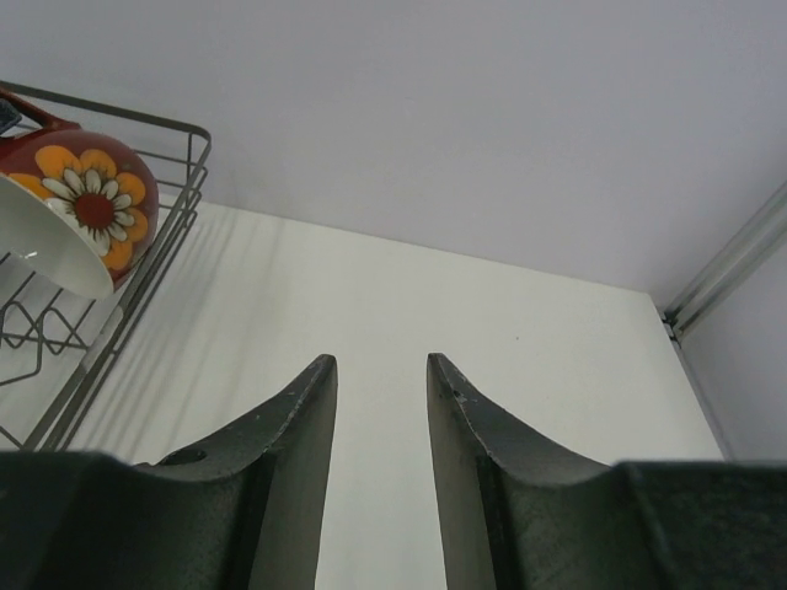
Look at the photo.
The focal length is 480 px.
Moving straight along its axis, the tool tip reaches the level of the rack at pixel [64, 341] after 15 centimetres.
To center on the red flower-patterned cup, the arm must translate left.
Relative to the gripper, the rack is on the left.
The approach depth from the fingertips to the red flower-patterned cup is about 15 centimetres.
